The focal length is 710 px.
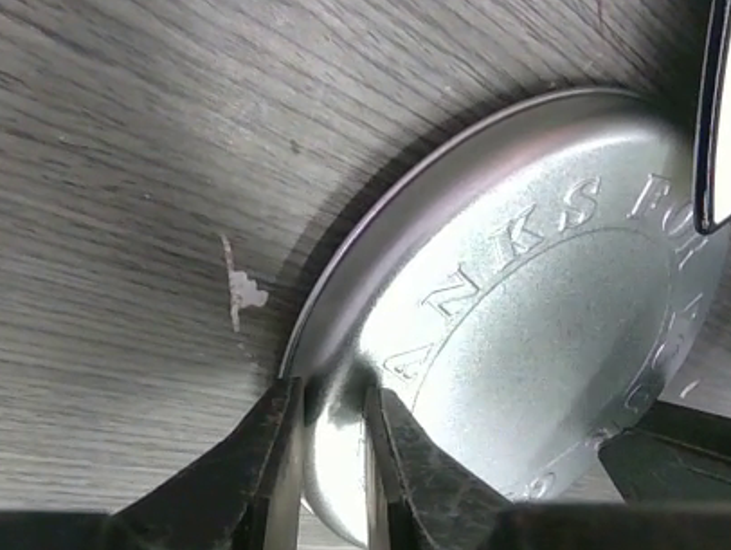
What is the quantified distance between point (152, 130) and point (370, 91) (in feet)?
0.13

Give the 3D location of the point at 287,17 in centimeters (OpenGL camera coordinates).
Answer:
(-1.3, 4.3, -11.9)

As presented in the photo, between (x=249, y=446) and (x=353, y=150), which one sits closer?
(x=249, y=446)

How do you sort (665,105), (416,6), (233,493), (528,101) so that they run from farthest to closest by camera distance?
(665,105), (528,101), (416,6), (233,493)

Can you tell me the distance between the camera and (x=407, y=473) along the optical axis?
0.304ft

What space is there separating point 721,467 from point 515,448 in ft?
0.18

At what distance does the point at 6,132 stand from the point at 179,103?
0.03 meters

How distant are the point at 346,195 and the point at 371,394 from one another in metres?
0.04

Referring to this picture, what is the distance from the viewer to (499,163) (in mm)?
140

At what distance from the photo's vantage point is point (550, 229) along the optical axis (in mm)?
153

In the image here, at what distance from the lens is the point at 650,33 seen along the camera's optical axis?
16.1 centimetres

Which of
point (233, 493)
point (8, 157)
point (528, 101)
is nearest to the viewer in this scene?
point (233, 493)

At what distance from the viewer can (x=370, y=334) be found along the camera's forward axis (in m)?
0.14

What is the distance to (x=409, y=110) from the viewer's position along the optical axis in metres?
0.14

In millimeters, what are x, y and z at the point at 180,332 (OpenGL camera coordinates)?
(-37, -12, -141)

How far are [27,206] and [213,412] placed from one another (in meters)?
0.06

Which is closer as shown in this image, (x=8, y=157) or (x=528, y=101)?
(x=8, y=157)

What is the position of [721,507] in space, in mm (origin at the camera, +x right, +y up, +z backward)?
(18, -12, -35)

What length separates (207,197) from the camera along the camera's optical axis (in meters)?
0.13

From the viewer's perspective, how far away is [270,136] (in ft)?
0.42

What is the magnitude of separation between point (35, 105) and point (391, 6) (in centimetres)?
6.2

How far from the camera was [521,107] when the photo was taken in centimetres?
15.0

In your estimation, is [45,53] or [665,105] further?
[665,105]
